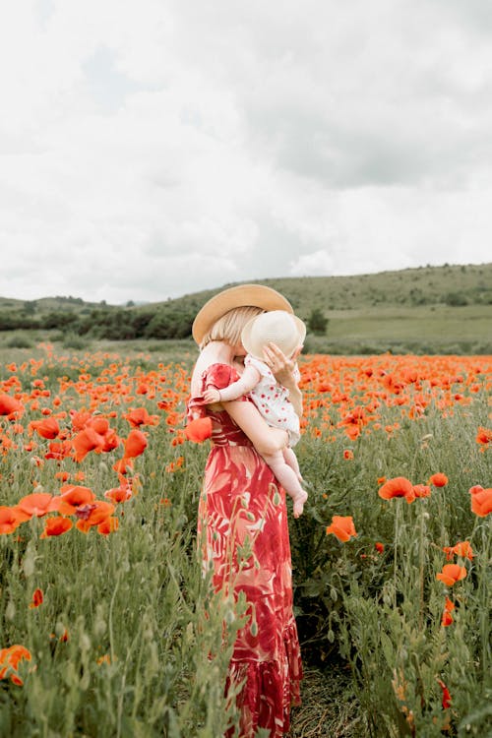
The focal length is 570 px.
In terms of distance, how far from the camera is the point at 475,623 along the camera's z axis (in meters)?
1.99

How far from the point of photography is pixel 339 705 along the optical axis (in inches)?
98.0

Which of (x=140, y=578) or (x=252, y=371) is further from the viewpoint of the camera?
(x=252, y=371)

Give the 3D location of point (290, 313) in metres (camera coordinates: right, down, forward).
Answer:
(0.20, -0.24, 2.51)

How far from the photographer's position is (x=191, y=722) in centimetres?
141

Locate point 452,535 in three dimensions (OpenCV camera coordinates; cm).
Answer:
(113, 91, 311)

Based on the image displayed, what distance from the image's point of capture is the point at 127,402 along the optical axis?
227 inches

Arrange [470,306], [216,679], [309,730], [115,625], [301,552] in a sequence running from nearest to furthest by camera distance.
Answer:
[216,679], [115,625], [309,730], [301,552], [470,306]

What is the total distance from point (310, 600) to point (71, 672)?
2.17 metres

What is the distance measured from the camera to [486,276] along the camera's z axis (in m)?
71.9

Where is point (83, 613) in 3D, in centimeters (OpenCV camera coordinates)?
(-44, 66, 155)

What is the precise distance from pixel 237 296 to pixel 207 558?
1.08m

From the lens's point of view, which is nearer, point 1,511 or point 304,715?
point 1,511

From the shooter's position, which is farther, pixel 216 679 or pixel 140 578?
pixel 140 578

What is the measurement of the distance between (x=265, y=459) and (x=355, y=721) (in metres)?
1.06

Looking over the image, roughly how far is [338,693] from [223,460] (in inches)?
50.6

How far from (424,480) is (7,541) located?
232cm

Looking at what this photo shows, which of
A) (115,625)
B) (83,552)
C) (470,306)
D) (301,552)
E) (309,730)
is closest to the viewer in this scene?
(115,625)

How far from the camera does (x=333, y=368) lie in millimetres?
8344

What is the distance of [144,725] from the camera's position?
1.15 metres

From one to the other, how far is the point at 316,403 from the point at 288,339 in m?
2.58

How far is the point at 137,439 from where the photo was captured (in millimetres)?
1724

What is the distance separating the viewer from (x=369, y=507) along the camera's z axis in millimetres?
3131
